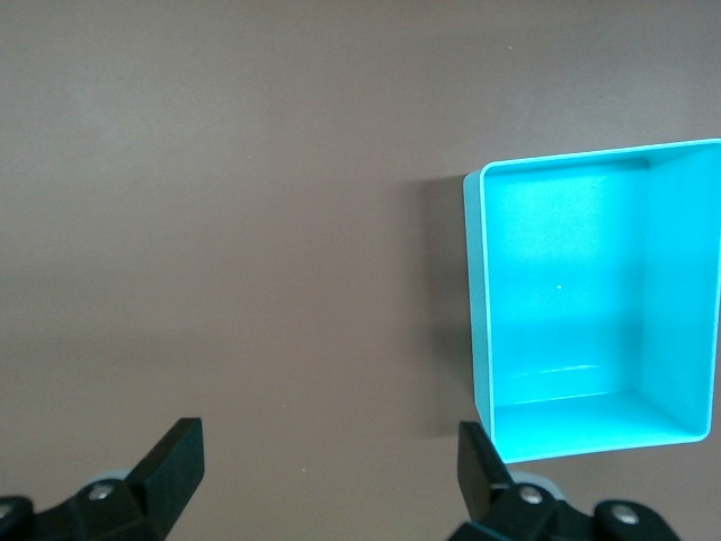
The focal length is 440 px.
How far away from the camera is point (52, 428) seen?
21.77 inches

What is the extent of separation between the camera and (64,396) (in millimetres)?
545

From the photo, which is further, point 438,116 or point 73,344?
point 73,344

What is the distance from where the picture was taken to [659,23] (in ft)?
1.567

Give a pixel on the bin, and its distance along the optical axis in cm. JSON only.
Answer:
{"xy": [479, 317], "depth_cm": 47.2}

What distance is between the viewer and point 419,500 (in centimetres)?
59.0

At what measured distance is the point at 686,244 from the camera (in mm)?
459

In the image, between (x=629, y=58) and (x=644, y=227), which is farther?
(x=644, y=227)

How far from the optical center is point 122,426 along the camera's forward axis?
55.6 cm

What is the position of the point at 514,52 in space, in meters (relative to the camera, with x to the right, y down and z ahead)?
(0.167, -0.244, 0.479)

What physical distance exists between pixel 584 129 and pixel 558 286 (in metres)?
0.187

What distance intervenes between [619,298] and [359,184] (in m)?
0.349

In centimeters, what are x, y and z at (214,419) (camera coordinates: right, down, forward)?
(-19.1, 18.9, 55.7)

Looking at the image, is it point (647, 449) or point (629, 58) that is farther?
point (647, 449)

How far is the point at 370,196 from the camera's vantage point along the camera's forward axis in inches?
19.95

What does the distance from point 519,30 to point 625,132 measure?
0.556 feet

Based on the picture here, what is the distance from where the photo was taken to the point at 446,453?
1.892 ft

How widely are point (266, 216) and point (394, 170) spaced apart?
6.22 inches
